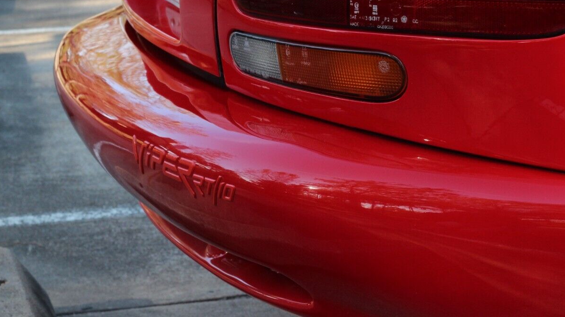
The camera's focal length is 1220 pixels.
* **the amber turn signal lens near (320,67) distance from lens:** 1.43 m
